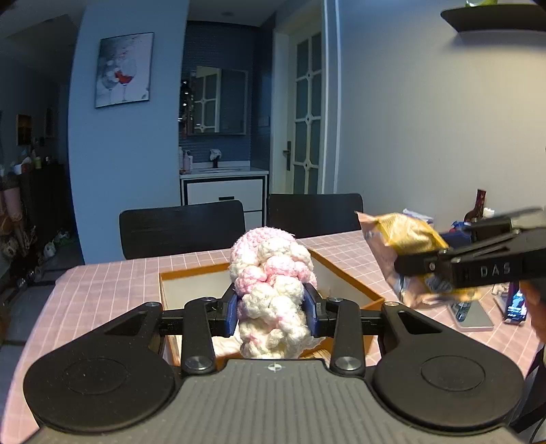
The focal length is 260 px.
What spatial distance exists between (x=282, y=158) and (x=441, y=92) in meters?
1.520

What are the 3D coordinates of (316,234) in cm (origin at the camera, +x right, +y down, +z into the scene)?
(15.5, 2.1, 94.4)

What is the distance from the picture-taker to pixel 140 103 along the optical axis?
4.987 ft

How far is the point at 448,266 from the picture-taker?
137mm

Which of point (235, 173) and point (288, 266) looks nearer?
point (288, 266)

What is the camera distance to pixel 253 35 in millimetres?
2106

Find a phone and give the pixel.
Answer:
(515, 305)

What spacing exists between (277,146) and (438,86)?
1500 mm

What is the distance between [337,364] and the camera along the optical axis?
6.1 centimetres

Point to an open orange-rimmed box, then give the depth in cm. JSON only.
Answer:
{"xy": [191, 271], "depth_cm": 40.6}

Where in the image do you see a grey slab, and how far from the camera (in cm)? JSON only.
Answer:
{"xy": [474, 315], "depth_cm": 41.1}

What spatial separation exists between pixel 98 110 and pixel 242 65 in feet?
4.884

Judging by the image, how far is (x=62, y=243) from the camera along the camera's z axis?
232.0 cm

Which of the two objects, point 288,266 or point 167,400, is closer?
point 167,400

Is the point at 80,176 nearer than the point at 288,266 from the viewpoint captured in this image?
No

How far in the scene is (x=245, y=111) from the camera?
2.402 meters

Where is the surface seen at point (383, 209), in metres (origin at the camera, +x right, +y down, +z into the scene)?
(0.510, -0.090, 1.120)

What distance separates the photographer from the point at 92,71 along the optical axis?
4.100ft

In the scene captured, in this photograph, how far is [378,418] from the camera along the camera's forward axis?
40 millimetres

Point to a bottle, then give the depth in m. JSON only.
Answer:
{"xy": [476, 212], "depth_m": 0.640}

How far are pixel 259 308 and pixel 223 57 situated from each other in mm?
2677
